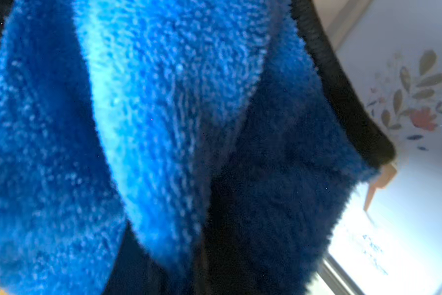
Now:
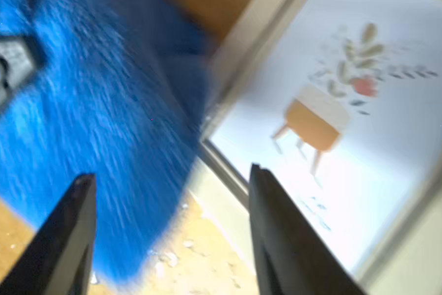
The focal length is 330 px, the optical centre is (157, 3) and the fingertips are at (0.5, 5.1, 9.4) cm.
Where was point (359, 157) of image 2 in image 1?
[423, 192]
